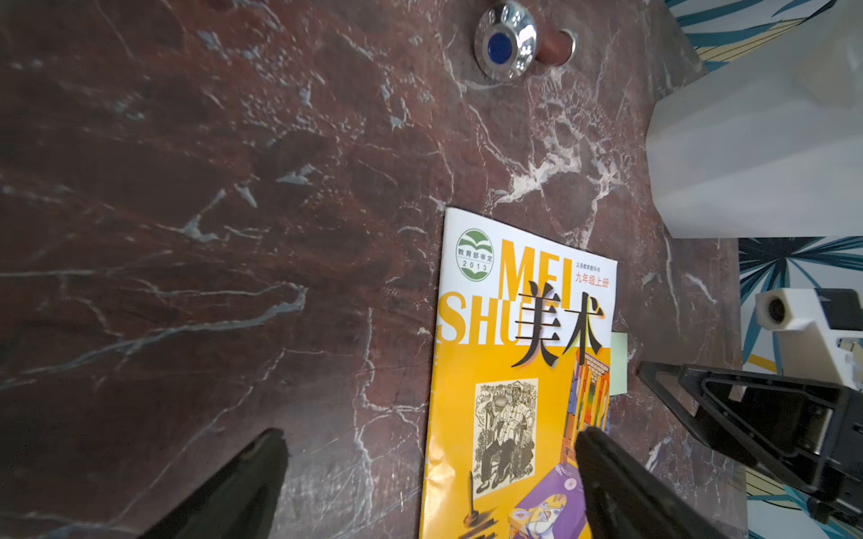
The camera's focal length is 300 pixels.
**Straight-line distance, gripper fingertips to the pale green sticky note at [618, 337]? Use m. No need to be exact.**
0.25 m

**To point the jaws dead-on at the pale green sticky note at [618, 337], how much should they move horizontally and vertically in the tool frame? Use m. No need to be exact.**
0.17 m to the right; 0.09 m down

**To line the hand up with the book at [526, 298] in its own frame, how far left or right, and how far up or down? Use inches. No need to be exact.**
3 in to the right; 1 in down

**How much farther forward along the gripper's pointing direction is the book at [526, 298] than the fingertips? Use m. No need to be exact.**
0.12 m

